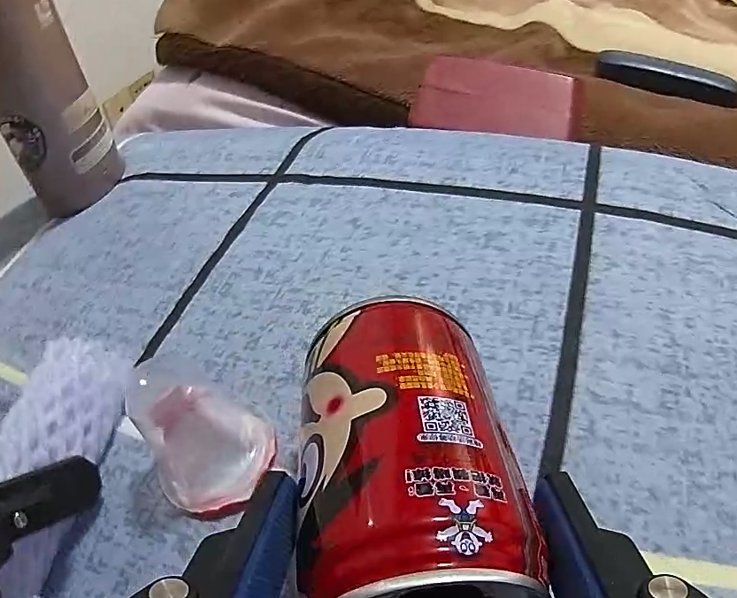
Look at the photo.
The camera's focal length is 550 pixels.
(1) How far into the scene is the brown blanket at (733, 30), counting from the camera in millimetres? Answer in JSON.
Solution: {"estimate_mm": 515}
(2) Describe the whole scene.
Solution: A gripper's jaws are on either side of a red can with cartoon artwork, above a light blue surface with dark crossing lines. A clear plastic item and a pale foam net lie to the left, with a greyish-brown bottle behind them. At the back are a brown and beige blanket, a flat reddish-pink object and a dark elongated object.
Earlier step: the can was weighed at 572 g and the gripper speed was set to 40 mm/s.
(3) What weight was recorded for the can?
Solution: The can's recorded weight was 572 g.
(4) Please report the distance between the lens and the surface at (730, 519). Answer in millimetres. Answer in JSON.
Solution: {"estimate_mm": 121}
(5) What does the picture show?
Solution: It shows a gripper around a red cartoon can over a blue lined surface, with a few other items nearby.
(6) What's the z-distance of the grey thermos at (21, 65) from the camera in millimetres? Answer in JSON.
Solution: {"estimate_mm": 247}
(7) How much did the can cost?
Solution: Can't tell from the photo.
(8) In the actual world, the dark case at (667, 79) is how far from the pink box at (495, 96) in millimetres? Answer in JSON.
Solution: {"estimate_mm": 232}
